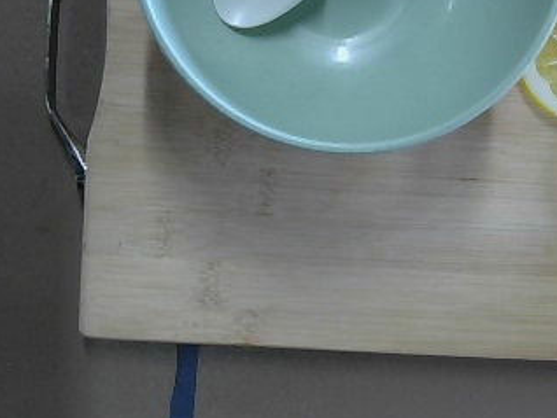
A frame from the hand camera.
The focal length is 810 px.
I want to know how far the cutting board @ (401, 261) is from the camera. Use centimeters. 33.3 centimeters
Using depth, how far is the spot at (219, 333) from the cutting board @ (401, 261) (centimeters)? 8.0 centimeters
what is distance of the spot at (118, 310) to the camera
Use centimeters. 32.5 centimeters
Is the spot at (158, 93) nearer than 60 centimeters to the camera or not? yes
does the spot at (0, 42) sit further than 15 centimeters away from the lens yes
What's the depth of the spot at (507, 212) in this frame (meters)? 0.335 meters
